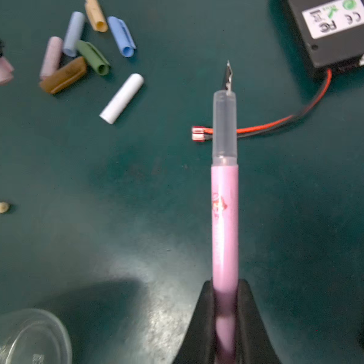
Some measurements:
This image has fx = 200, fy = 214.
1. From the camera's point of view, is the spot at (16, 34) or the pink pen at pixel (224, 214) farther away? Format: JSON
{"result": "spot at (16, 34)"}
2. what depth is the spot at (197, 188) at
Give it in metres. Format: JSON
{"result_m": 0.188}
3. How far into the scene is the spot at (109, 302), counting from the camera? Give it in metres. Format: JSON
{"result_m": 0.193}
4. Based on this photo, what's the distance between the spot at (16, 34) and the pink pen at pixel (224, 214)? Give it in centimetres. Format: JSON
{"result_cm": 41.3}
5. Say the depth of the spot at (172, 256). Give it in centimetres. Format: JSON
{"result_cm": 18.2}
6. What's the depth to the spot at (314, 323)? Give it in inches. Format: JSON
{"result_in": 5.2}
